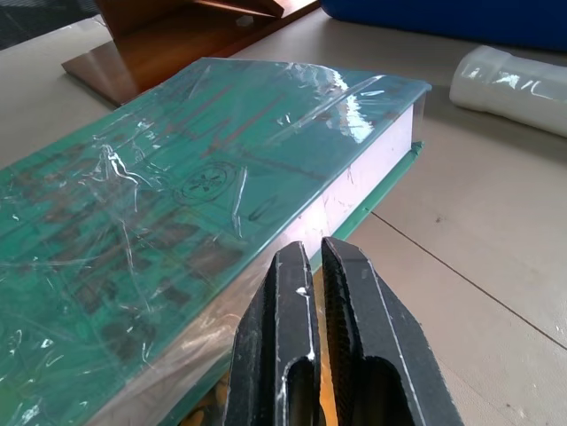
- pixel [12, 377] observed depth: 96 millimetres
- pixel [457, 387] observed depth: 108 millimetres
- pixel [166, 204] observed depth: 136 millimetres
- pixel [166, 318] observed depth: 95 millimetres
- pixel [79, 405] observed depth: 83 millimetres
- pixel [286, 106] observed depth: 166 millimetres
